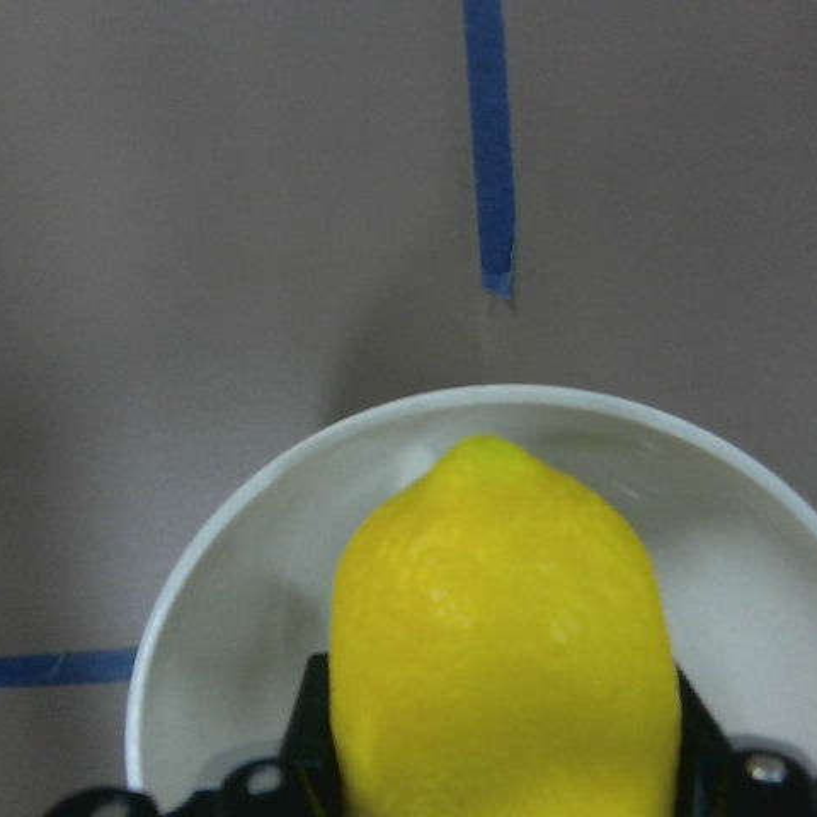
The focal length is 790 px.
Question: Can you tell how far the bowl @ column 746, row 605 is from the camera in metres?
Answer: 0.211

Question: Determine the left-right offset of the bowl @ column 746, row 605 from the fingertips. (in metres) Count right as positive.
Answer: +0.072

